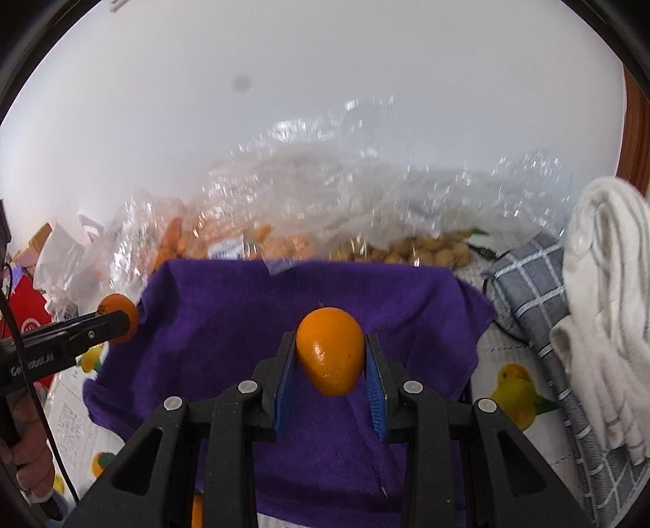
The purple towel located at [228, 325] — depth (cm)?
approximately 23.0 cm

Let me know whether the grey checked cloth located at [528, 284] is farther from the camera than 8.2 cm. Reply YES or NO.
YES

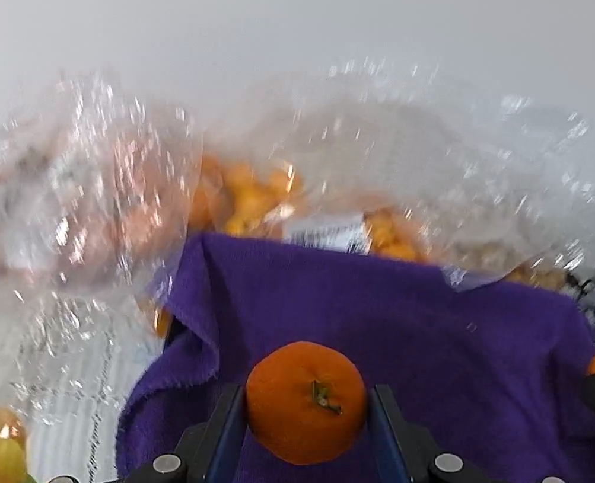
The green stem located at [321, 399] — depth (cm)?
approximately 10.0 cm

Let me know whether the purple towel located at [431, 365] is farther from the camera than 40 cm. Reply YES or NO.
NO

